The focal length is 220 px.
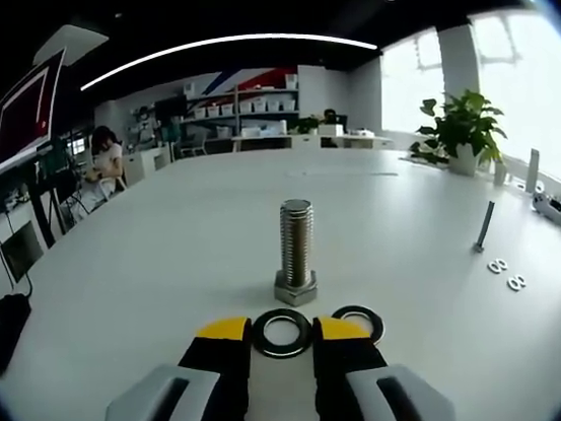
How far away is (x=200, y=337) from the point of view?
77 millimetres

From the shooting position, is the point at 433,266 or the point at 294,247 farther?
the point at 433,266

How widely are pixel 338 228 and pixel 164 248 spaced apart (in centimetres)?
19.7

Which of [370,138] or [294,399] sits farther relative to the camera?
[370,138]

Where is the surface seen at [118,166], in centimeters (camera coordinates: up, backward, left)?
(50.3, -179.4, 174.4)

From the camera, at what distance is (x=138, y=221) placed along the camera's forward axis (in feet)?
0.927

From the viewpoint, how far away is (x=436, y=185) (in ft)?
1.440

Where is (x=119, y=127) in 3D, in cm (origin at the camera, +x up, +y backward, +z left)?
(247.5, -450.9, 457.7)

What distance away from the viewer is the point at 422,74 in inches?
95.73

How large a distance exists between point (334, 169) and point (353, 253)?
0.403 m

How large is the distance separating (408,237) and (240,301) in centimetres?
19.1

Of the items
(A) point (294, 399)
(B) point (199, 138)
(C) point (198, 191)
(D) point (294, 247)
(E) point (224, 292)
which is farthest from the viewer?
(B) point (199, 138)

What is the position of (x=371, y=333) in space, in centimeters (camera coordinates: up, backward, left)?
(-7.2, -10.4, -5.5)

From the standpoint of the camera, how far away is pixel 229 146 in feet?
18.427

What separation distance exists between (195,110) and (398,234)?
20.682 ft

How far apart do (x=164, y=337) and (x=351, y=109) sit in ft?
21.439

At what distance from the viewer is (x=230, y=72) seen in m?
5.031

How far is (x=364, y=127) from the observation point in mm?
4918

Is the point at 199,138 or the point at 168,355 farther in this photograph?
the point at 199,138

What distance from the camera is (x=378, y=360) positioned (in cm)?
6.0

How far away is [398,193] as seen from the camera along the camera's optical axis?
36.7 cm

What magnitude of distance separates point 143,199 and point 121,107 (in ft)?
21.809

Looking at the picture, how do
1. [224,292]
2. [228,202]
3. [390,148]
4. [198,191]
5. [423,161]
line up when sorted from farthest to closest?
[390,148] → [423,161] → [198,191] → [228,202] → [224,292]
